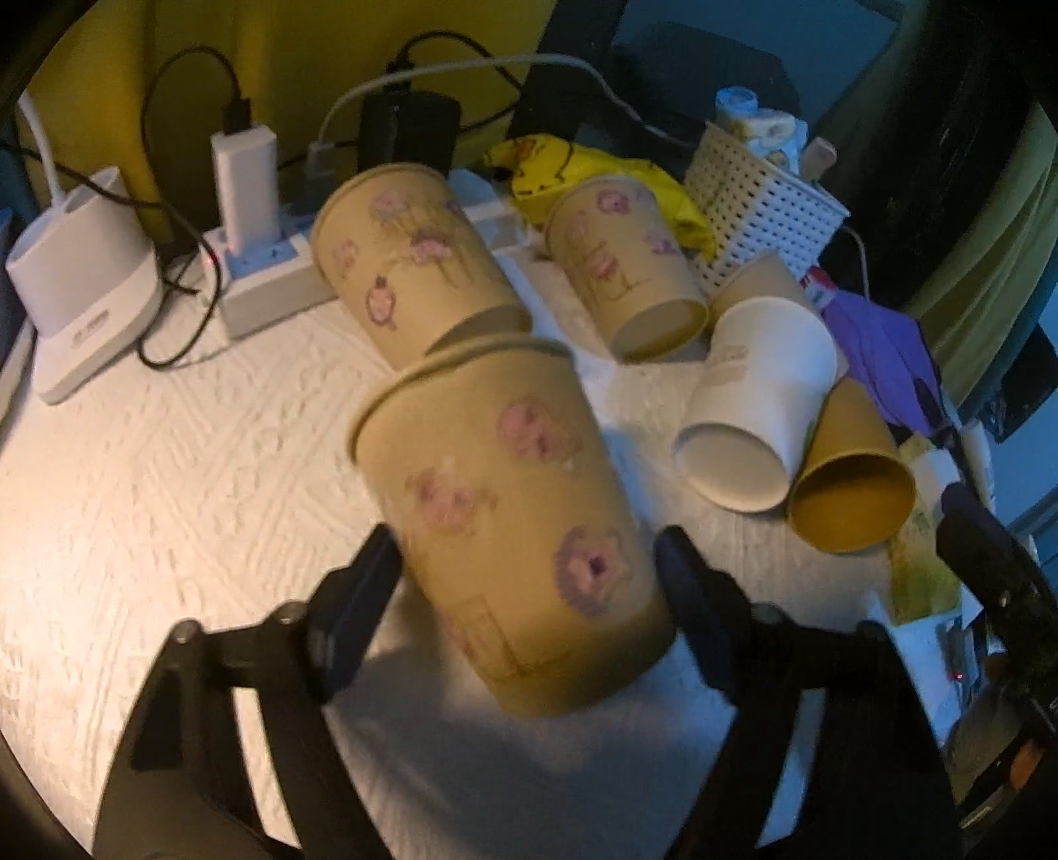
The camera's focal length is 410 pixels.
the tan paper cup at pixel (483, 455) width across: 54 mm
